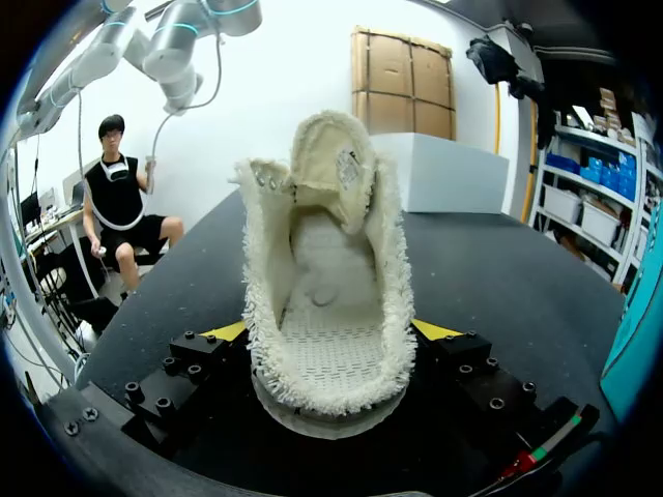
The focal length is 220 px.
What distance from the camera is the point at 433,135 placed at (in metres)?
1.343

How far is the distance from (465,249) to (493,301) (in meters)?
0.110

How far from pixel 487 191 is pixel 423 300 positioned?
390mm

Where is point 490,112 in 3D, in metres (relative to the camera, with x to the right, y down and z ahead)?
(1.086, -0.906, 0.986)

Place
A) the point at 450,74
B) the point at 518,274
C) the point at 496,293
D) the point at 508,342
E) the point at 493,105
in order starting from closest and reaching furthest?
the point at 508,342 < the point at 496,293 < the point at 518,274 < the point at 493,105 < the point at 450,74

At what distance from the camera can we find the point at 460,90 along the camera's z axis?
3.797 ft

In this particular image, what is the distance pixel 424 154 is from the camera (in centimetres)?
33.0

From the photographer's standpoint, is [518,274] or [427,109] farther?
[427,109]

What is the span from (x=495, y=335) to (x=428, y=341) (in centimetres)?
8.6

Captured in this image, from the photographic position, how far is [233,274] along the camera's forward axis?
0.184 meters

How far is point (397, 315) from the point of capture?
0.258 ft

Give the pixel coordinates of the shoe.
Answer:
(329, 312)

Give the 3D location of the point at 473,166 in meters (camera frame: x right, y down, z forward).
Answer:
(0.288, -0.159, 0.353)

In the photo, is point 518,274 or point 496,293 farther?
point 518,274

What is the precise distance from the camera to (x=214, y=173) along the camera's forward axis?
55.02 inches

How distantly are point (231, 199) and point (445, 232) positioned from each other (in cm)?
44.0

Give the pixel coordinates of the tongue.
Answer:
(334, 155)

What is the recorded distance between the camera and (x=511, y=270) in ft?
0.624

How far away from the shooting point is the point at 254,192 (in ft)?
0.367
